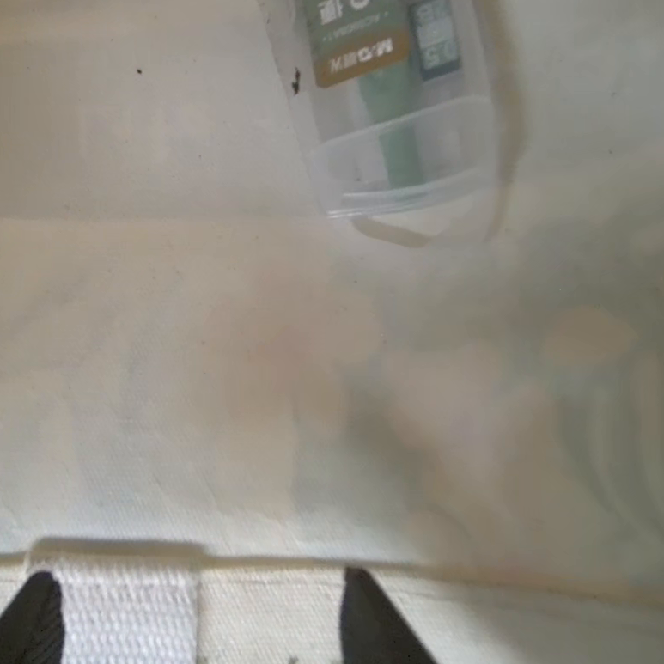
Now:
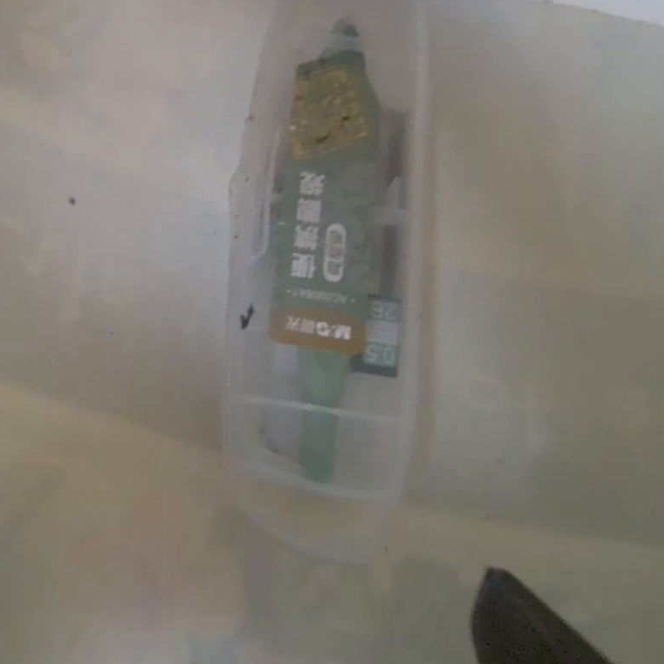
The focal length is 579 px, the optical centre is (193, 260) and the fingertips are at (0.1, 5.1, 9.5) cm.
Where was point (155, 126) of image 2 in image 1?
out of view
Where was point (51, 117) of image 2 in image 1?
[106, 17]
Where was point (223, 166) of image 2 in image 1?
out of view
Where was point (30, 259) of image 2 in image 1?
[120, 128]
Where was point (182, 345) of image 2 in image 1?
[264, 141]
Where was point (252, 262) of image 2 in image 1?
[287, 33]
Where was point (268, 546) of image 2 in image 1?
[389, 273]
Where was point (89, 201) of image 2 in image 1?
[153, 64]
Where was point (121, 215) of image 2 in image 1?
[175, 59]
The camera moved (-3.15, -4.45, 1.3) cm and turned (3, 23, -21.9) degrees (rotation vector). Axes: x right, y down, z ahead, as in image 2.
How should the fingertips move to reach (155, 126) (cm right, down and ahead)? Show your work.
Match in image 1: out of view, so can't triangulate
Depth by eye ≈ 14.7 cm
Right of the camera ≈ -1.0 cm
Down from the camera ≈ -3.2 cm
From the fingertips = (right, down, depth) - fingertips = (-1.0, -3.2, 14.7) - (0.1, 5.1, 9.5) = (-1.1, -8.3, 5.2) cm
Between the fingers? no
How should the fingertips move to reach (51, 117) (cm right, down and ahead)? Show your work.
Match in image 1: (106, 17)
Lens distortion: small
With the camera's turn undone = (106, 17) rotated by (-3, -23, 21.9) degrees = (-41, -37)
Parallax in y = -37 - 117 = -154 px
Pixels from centre = -37 - 260 = -297 px
Depth = (focal length · move down - pixels from centre · move ahead) / parallax = (579 · (-4.45) - (-297) · 1.3) / (-154) = (-2576.55 - (-386.1)) / (-154) = -2190.45 / (-154) = 14.2 cm
Right of the camera ≈ -3.5 cm
Down from the camera ≈ -3.3 cm
From the fingertips = (right, down, depth) - fingertips = (-3.5, -3.3, 14.2) - (0.1, 5.1, 9.5) = (-3.6, -8.4, 4.7) cm
Between the fingers? no
